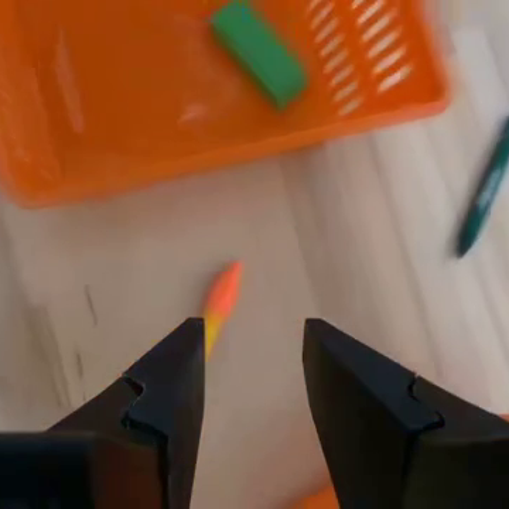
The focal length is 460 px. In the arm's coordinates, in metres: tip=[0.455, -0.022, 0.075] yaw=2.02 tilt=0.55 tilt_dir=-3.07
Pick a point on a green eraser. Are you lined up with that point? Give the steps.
Green eraser: pixel (249, 37)
Spot straight below the gripper: (198, 331)
Gap right in the picture: about 0.019 m
Gap up in the picture: about 0.125 m
Picture right, in the arm's axes = (cos(yaw), sin(yaw)) = (cos(2.02), sin(2.02)) = (-0.434, 0.901)
Picture up, in the arm's axes = (-sin(yaw), cos(yaw)) = (-0.901, -0.434)
Move = gap right * picture right + gap up * picture up = 0.019 * (-0.434, 0.901) + 0.125 * (-0.901, -0.434) = (-0.121, -0.037) m
Target = tip + move = (0.455, -0.022) + (-0.121, -0.037) = (0.334, -0.059) m
Distance to move = sqrt((-0.121)^2 + (-0.037)^2) = 0.127 m
Lined up (within 0.02 m)? 0.127 >= 0.02, so no
